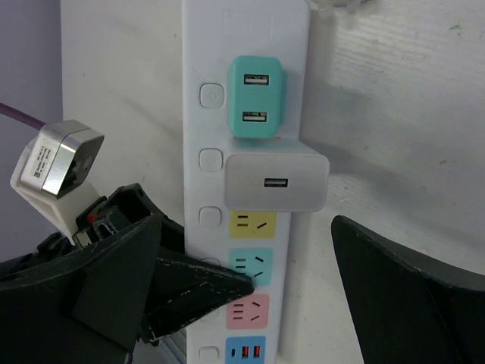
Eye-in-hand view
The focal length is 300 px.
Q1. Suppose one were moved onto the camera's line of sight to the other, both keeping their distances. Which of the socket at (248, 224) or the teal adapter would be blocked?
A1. the socket

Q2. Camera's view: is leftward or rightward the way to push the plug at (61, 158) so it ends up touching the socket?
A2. rightward

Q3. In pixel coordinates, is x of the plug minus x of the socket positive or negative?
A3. negative

